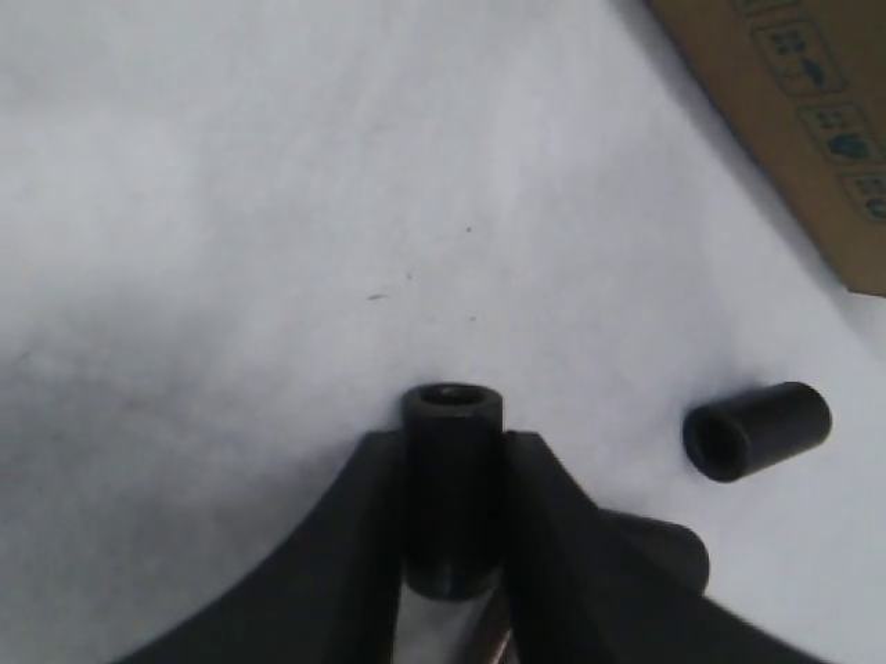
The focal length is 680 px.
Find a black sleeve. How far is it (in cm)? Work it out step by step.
Position in the image: (454, 493)
Opposite edges: (452, 383), (452, 601)
Size in the image = 601 - 383 = 218 px
Physical size ≈ 3.5 cm
Depth = focal length × physical size / size in the image = 680 × 3.5 / 218 = 10.9 cm
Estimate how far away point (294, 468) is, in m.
0.115
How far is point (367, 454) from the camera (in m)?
0.105
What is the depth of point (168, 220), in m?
0.101
